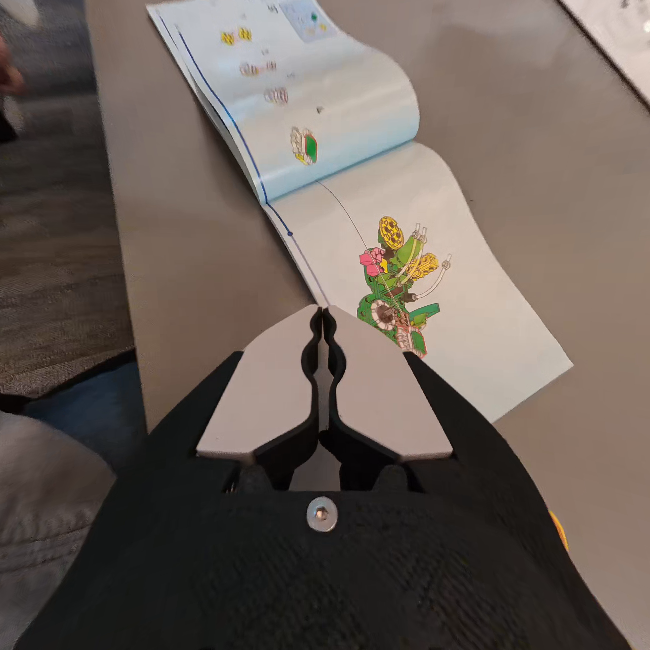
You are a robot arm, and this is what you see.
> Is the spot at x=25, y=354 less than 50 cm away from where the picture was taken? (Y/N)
N
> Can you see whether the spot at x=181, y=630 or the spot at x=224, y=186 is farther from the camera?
the spot at x=224, y=186
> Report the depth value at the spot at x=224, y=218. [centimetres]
Estimated at 18.4 cm.
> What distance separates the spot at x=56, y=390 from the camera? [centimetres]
Somewhere near 34.2 cm.
